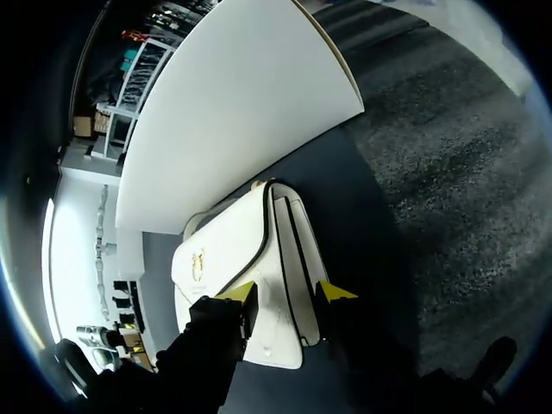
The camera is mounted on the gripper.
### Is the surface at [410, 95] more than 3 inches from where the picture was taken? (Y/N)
Y

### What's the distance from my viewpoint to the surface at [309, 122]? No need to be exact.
About 6 inches

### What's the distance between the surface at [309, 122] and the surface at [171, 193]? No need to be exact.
About 7 inches

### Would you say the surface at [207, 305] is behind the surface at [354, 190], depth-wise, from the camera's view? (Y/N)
N

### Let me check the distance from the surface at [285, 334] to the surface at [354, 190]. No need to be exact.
About 5 inches

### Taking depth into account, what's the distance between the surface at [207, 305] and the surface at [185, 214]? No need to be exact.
About 9 inches

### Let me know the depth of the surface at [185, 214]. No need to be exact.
About 10 inches

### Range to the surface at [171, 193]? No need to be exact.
About 8 inches

